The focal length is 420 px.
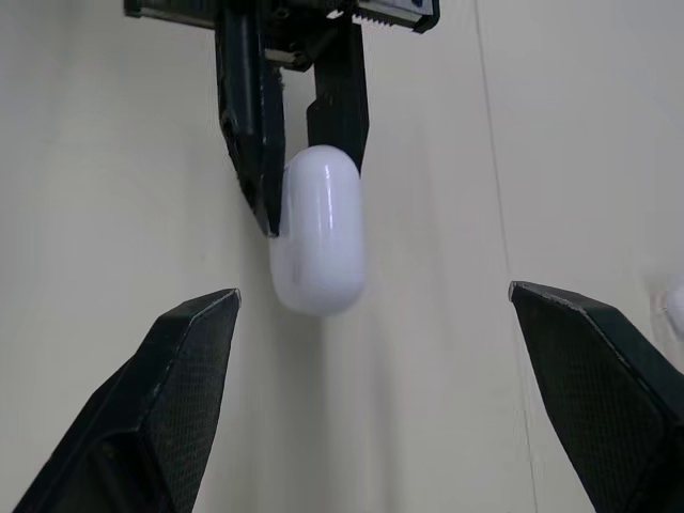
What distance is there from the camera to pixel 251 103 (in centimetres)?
12.1

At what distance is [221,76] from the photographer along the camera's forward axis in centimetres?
12.5

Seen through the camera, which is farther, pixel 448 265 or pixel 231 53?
pixel 448 265

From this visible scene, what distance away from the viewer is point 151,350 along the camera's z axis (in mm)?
68

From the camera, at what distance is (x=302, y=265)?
0.115m

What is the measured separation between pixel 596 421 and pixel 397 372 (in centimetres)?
19.2

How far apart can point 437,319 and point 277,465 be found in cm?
13.3

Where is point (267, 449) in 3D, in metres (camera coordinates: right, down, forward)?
(-0.040, 0.098, 0.215)

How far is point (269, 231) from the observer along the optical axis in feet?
0.400

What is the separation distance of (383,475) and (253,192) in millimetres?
187

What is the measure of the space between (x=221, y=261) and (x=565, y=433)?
0.627 feet

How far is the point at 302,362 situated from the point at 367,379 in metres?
0.041

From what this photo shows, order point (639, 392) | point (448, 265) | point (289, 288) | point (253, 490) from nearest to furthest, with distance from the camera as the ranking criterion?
1. point (639, 392)
2. point (289, 288)
3. point (253, 490)
4. point (448, 265)

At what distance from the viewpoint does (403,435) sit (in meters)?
0.247

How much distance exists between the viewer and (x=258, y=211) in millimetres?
124

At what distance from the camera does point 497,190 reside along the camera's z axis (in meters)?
0.335

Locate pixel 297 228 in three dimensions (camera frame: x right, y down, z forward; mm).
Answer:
(-13, -9, 118)

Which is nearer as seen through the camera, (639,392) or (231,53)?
(639,392)

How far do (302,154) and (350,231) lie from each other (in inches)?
1.17

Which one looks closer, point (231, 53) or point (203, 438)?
point (203, 438)

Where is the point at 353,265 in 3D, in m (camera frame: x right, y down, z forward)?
(0.002, 0.002, 0.117)

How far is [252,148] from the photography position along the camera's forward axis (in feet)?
0.395

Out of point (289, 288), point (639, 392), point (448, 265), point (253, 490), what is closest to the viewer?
point (639, 392)
